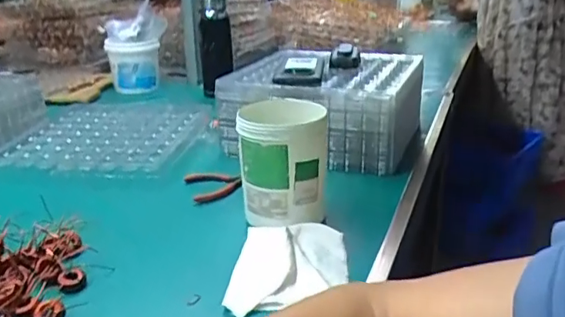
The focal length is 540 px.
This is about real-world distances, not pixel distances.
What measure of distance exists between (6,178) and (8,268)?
0.257m

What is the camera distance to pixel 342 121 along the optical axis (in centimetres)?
76.3

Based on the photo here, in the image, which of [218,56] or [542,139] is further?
[542,139]

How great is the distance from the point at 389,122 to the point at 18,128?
620 millimetres

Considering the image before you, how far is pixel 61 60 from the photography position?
1.312 metres

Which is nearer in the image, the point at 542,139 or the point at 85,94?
the point at 85,94

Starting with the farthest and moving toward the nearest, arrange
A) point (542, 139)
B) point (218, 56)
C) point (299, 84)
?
point (542, 139) → point (218, 56) → point (299, 84)

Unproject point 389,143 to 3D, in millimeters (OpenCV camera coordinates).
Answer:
(153, -21, 766)

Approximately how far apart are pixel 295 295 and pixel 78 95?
2.781 ft

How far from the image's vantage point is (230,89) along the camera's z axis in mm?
832

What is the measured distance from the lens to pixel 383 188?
2.554ft

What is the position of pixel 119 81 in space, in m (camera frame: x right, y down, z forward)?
(-0.371, -0.175, 1.220)

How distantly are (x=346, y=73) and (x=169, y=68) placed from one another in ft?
2.241

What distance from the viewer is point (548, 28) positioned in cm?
204.6

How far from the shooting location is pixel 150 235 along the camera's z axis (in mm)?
661

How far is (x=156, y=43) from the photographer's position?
1204 millimetres

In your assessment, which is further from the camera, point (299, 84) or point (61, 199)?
point (299, 84)

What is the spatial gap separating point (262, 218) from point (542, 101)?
1.561 metres

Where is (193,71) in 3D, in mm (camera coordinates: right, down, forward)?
(-204, -198, 1227)

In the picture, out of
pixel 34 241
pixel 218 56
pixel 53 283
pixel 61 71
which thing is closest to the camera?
pixel 53 283

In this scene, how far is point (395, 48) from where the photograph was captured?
171.3 centimetres

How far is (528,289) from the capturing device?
0.275m

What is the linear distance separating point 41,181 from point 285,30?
82.9 cm
